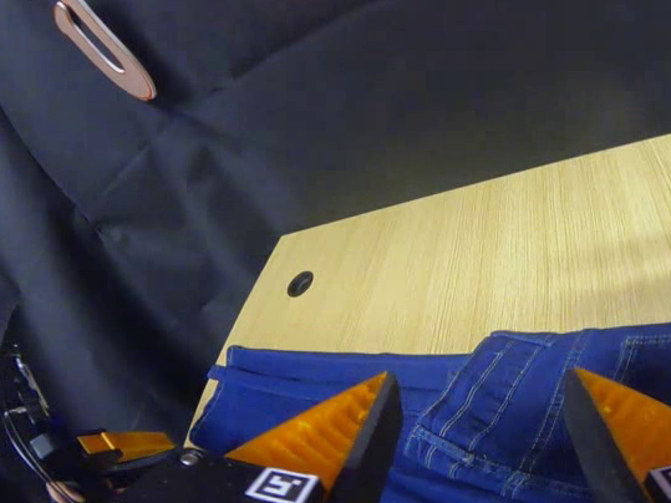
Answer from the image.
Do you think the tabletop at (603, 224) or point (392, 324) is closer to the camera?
The tabletop at (603, 224).
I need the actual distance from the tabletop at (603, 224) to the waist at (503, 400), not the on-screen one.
Approximately 0.22 meters.
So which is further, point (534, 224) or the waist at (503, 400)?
Point (534, 224).
